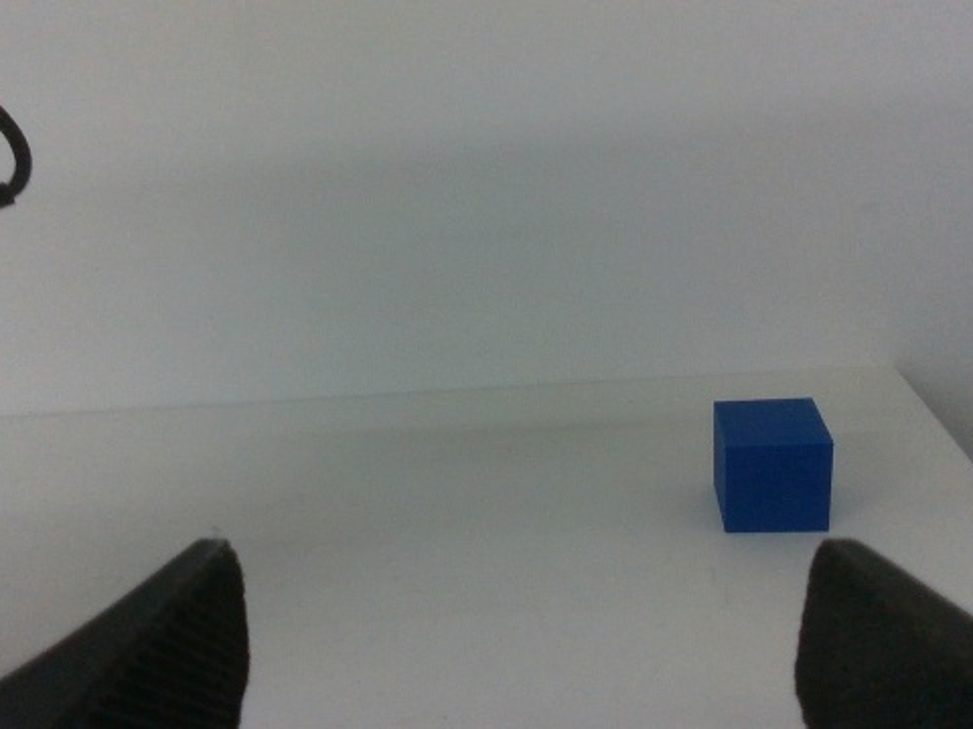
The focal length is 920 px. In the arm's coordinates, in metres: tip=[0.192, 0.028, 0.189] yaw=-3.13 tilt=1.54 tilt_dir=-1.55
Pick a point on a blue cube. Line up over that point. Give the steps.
Blue cube: pixel (771, 464)
Going straight down, the gripper lands: below the image
Offset right in the image ≈ 0.124 m
Offset up in the image ≈ 0.299 m
Image right, in the arm's axes = (cos(yaw), sin(yaw)) = (cos(-3.13), sin(-3.13)) = (-1.000, -0.012)
Image up, in the arm's axes = (-sin(yaw), cos(yaw)) = (0.012, -1.000)
Move = offset right * image right + offset up * image up = 0.124 * (-1.000, -0.012) + 0.299 * (0.012, -1.000) = (-0.120, -0.300) m
New position = tip + move = (0.192, 0.028) + (-0.120, -0.300) = (0.072, -0.272) m
Length of the move = sqrt((-0.120)^2 + (-0.300)^2) = 0.323 m
Lined up before the move (within 0.02 m)? 0.323 >= 0.02, so no
